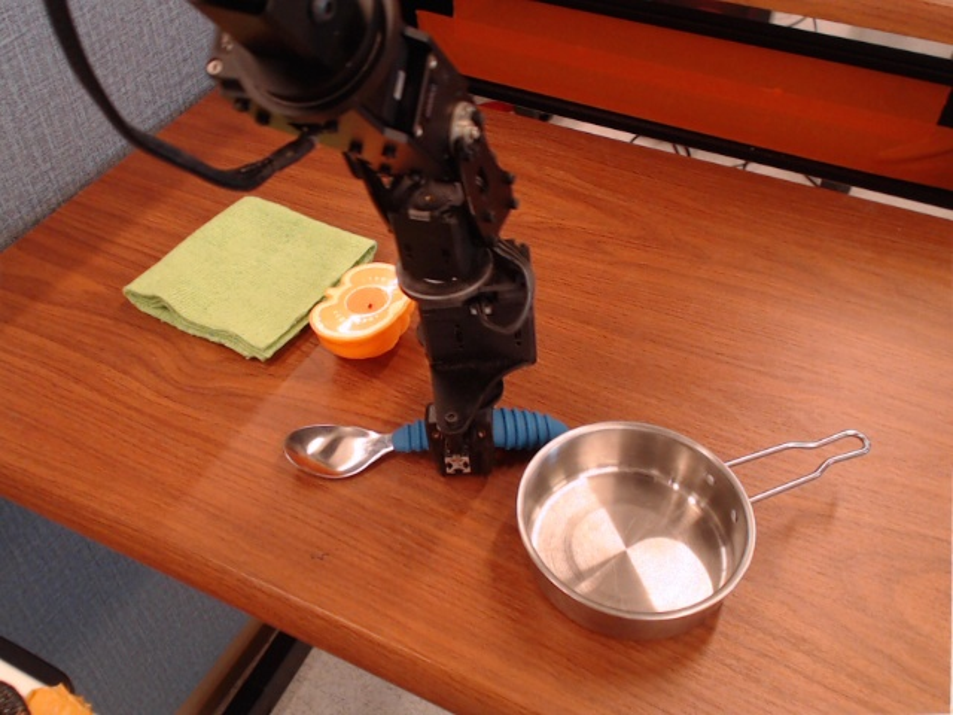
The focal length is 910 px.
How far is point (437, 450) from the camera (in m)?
0.398
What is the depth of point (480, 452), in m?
0.398
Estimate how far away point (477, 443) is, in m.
0.393
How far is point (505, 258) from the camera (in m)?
0.368
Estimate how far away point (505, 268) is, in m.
0.364
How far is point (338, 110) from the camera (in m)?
0.240
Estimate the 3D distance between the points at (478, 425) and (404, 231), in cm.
9.1
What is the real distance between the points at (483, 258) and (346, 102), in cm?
13.6
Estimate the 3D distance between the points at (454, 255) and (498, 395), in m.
0.127
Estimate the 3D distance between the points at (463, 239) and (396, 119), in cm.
7.7
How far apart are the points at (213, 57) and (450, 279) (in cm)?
12.9
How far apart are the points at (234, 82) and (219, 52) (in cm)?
0.9
